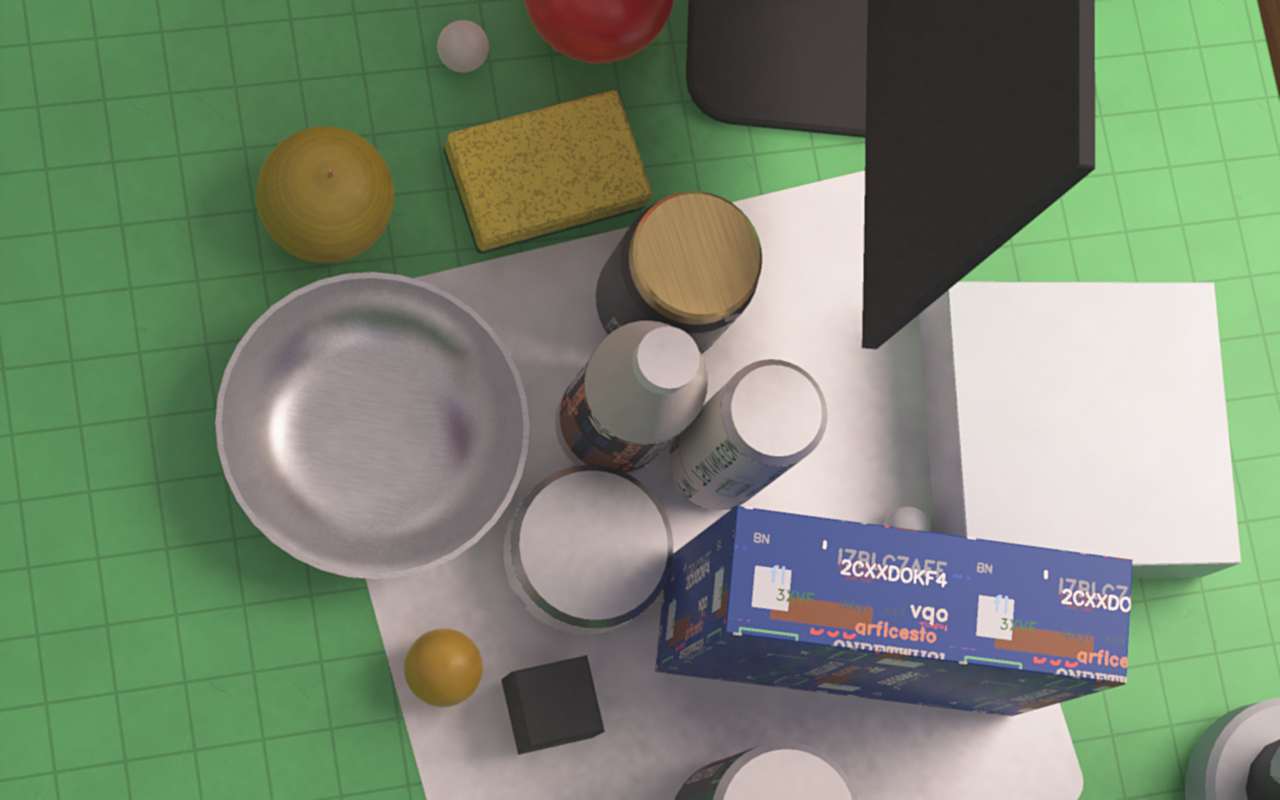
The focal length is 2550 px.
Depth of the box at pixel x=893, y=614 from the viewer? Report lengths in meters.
1.19 m.
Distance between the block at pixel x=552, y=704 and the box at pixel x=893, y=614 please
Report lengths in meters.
0.19 m.
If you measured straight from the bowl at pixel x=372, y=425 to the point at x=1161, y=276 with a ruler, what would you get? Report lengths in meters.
0.45 m.
